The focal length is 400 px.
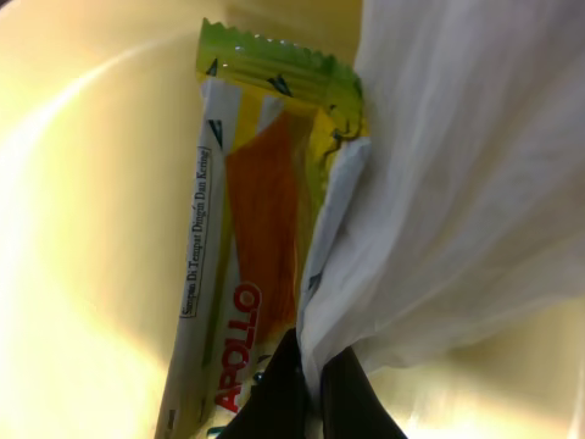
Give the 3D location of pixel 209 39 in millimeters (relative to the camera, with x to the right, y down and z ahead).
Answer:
(-16, -35, 78)

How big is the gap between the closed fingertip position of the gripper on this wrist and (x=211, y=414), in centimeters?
2.5

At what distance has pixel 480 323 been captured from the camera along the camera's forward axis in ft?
0.312

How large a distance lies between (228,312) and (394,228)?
4.1cm

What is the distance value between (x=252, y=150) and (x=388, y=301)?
0.044 m

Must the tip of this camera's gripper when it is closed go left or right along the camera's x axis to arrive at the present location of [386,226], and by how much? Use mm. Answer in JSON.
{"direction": "right", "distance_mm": 17}

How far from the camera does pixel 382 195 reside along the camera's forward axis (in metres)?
0.089

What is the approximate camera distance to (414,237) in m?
0.089

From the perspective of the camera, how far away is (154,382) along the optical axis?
0.344 feet

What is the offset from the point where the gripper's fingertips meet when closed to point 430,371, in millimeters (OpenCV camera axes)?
(31, 3, 2)

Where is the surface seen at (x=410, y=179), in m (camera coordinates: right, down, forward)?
(0.027, -0.009, 0.089)

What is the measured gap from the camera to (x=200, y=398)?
0.088 m

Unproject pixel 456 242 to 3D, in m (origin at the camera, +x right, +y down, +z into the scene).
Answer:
(0.038, 0.005, 0.090)

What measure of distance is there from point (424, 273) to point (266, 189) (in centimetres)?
4.1

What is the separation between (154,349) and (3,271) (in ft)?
0.138

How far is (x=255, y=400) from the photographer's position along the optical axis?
0.067 metres

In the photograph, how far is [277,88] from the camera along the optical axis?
0.081 meters

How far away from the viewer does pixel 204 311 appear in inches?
3.35

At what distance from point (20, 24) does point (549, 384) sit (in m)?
0.148

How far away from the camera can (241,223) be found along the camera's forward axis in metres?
0.085

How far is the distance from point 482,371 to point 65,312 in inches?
4.20
